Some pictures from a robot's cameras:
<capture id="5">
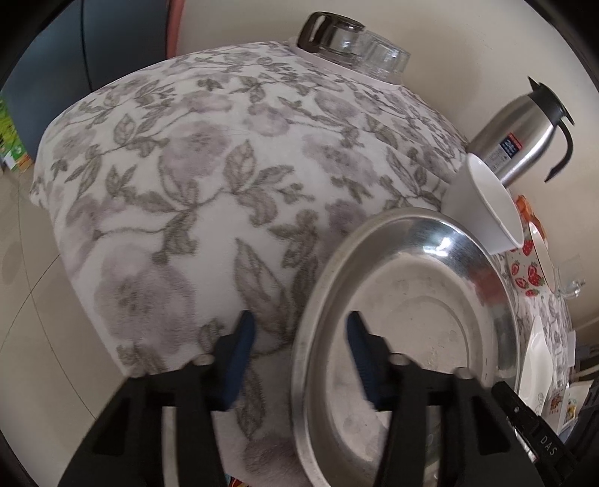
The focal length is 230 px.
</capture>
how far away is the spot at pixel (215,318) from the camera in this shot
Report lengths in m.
0.119 m

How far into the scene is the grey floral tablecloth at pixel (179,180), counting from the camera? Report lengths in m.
0.147 m

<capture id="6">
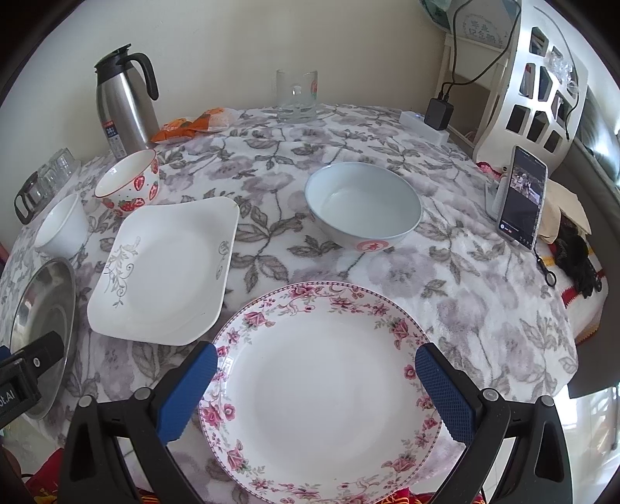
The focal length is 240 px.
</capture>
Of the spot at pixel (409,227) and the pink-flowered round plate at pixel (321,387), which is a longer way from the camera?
The spot at pixel (409,227)

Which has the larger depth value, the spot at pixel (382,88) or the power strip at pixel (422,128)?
The spot at pixel (382,88)

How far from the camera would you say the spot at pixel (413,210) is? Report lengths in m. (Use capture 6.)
0.214 m

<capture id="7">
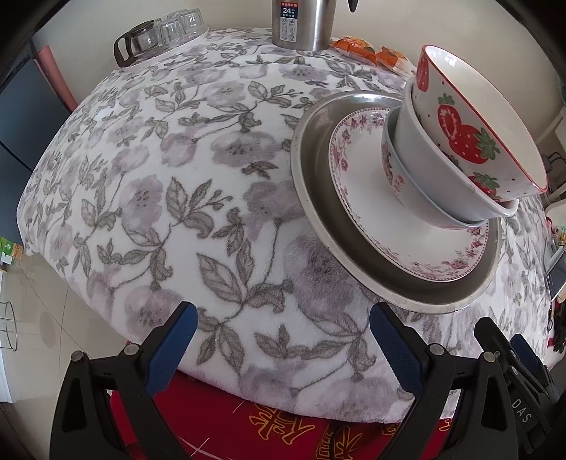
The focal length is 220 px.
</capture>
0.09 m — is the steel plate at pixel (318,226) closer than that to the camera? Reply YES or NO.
NO

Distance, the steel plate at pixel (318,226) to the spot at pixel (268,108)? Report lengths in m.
0.202 m

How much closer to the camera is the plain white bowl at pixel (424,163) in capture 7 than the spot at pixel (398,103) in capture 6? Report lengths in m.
0.420 m

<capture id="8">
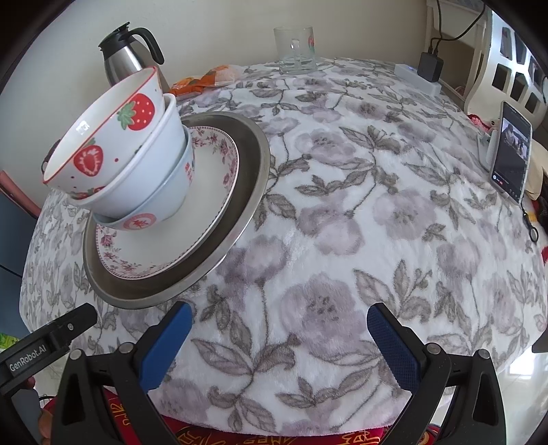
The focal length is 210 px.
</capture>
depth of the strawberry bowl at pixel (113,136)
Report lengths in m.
0.075 m

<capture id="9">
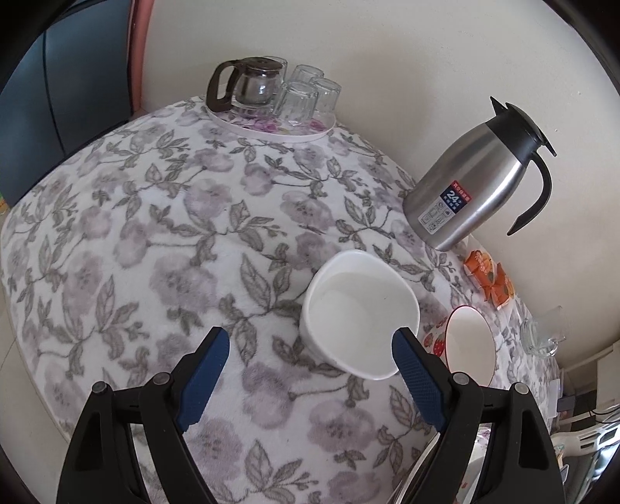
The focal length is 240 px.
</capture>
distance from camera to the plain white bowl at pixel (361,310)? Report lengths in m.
0.261 m

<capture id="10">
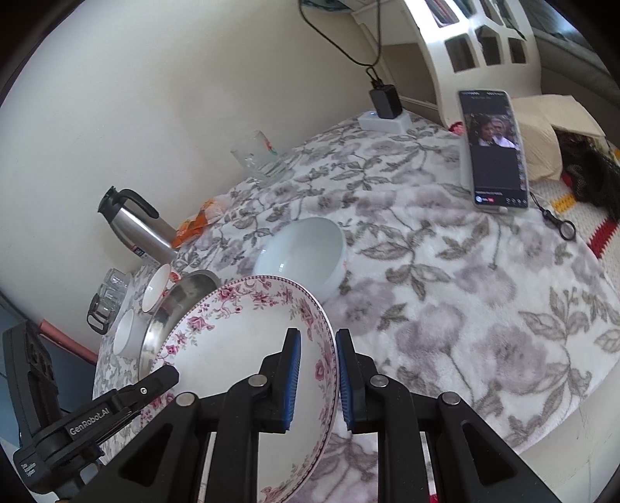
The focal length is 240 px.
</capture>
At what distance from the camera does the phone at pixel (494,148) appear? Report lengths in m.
0.189 m

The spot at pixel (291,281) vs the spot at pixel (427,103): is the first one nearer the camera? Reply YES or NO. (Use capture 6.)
YES

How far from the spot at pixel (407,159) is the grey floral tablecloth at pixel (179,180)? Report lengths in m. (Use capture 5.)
0.239 m

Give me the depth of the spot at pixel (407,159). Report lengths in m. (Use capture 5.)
0.232 m

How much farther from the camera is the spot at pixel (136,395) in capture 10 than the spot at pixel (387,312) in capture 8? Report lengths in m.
0.024 m

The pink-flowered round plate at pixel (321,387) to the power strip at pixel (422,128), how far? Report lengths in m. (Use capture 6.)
0.514 m

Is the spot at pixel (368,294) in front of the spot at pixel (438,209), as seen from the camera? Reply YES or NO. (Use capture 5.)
YES

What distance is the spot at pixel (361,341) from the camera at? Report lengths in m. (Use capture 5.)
0.090 m

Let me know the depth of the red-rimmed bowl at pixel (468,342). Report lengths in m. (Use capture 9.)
0.261 m

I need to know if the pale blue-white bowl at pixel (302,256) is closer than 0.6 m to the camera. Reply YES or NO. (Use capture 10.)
YES

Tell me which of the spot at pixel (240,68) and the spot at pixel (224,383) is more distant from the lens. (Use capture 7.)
The spot at pixel (240,68)

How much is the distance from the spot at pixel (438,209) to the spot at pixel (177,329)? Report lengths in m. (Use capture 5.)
0.261 m

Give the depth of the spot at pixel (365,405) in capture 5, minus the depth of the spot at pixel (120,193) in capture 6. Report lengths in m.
-0.102 m

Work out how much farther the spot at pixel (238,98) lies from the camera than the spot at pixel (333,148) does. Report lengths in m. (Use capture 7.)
0.092 m

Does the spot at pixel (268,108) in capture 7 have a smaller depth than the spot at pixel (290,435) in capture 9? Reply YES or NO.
NO

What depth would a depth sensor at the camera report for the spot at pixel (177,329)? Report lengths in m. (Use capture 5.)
0.110 m

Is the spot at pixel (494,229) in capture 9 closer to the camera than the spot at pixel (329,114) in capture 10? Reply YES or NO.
YES

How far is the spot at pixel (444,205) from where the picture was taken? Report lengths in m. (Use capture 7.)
0.105 m

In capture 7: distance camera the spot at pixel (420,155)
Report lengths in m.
0.095 m

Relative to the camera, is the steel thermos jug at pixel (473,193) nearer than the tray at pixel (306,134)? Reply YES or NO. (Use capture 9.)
YES

